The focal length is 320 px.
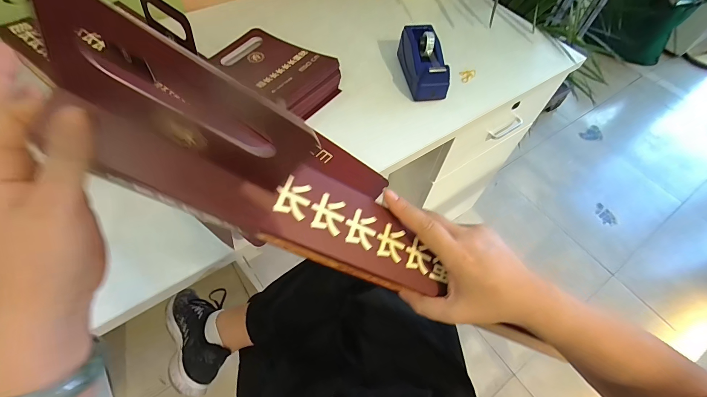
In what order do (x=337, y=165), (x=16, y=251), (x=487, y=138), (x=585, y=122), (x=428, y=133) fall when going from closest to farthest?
(x=16, y=251) < (x=337, y=165) < (x=428, y=133) < (x=487, y=138) < (x=585, y=122)

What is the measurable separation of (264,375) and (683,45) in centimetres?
257.4

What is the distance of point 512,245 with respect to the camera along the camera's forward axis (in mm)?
1387

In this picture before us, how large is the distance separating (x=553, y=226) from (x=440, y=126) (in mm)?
1068

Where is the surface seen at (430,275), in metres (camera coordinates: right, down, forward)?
(0.072, 0.072, 0.298)

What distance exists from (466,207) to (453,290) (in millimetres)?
902

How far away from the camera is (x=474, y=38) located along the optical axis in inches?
27.84

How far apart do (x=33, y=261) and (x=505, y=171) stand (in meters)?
1.578

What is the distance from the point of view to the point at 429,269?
29.8cm

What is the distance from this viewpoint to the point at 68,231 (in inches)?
7.00

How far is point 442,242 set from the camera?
271mm

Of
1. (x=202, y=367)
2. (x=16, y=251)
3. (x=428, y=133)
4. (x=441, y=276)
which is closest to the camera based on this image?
(x=16, y=251)

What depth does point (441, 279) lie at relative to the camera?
299mm

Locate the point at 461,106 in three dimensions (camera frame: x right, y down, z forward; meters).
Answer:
(0.219, -0.188, 0.643)

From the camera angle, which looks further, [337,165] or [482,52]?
[482,52]

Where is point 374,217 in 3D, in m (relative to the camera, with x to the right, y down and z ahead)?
(0.018, 0.016, 0.277)

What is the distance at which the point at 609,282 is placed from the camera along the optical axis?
4.073 feet

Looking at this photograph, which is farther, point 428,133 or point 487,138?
point 487,138

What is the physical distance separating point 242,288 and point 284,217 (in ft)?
3.451

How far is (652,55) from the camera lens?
1.794 metres

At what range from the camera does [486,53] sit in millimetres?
676

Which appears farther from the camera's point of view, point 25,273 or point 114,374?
point 114,374

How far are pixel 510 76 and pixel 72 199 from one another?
28.47 inches
